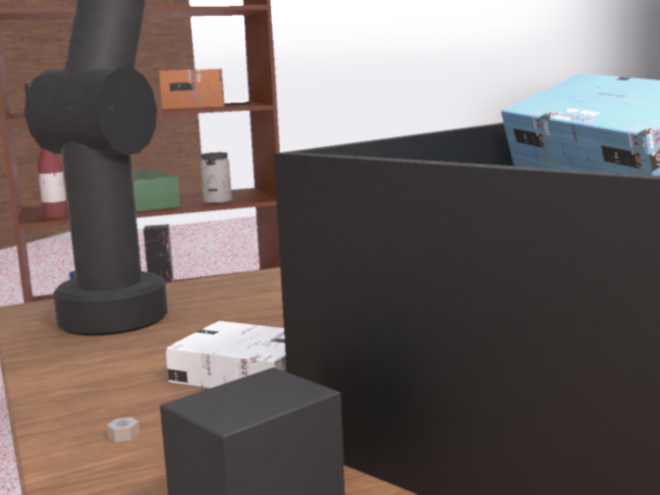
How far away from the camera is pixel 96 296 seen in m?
0.719

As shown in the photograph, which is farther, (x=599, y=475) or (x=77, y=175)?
(x=77, y=175)

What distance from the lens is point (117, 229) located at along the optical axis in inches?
28.73

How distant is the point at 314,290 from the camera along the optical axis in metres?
0.462

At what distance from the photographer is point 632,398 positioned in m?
0.339

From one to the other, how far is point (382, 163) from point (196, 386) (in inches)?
10.29

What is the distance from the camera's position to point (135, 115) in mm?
719

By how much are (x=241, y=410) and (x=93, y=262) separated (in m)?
0.367

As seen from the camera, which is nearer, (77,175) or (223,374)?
(223,374)

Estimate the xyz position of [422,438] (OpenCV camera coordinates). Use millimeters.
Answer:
(46, 95, 425)

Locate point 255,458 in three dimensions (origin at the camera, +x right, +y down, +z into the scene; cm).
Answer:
(-3.4, 9.6, 39.1)

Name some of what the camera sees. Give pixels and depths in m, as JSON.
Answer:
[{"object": "box", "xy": [225, 354], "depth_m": 0.584}, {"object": "nut", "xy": [123, 429], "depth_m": 0.515}]

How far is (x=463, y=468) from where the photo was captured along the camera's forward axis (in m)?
0.410

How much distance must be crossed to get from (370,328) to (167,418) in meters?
0.109

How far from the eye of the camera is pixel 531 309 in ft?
1.200

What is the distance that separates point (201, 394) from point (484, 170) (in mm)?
178

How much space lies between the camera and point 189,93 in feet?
7.642
